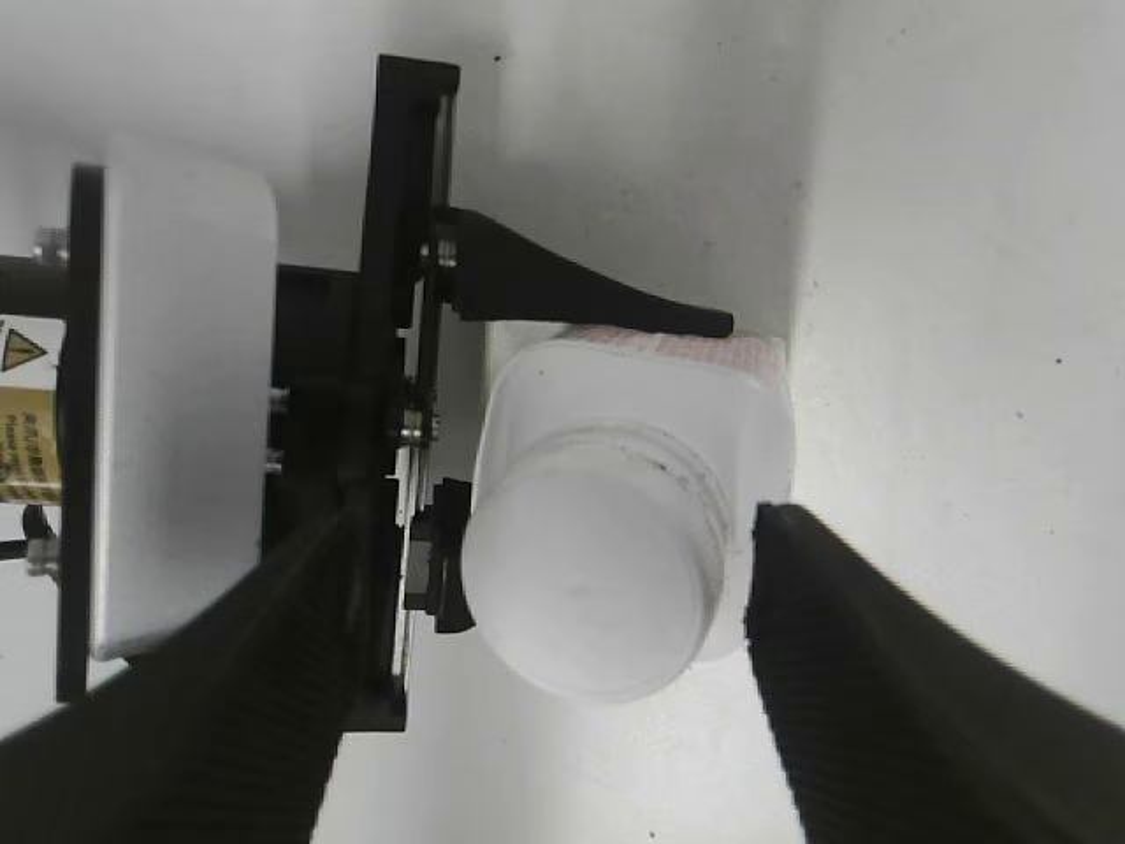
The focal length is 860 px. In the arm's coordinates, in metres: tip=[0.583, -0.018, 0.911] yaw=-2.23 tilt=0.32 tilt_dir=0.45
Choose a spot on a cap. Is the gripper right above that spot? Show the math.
Cap: at (589, 570)
Spot straight below the gripper: (558, 571)
Error right in the picture ≈ 0.005 m
Error up in the picture ≈ 0.000 m
Picture right, in the arm's axes = (cos(yaw), sin(yaw)) = (cos(-2.23), sin(-2.23)) = (-0.612, -0.790)
Picture up, in the arm's axes = (-sin(yaw), cos(yaw)) = (0.790, -0.612)
Move = error right · picture right + error up · picture up = 0.005 · (-0.612, -0.790) + 0.000 · (0.790, -0.612) = (-0.003, -0.004) m
Target = tip + move = (0.583, -0.018) + (-0.003, -0.004) = (0.580, -0.022) m
Distance to move = √((-0.003)² + (-0.004)²) = 0.005 m
Lined up (within 0.02 m)? 0.005 < 0.02, so yes
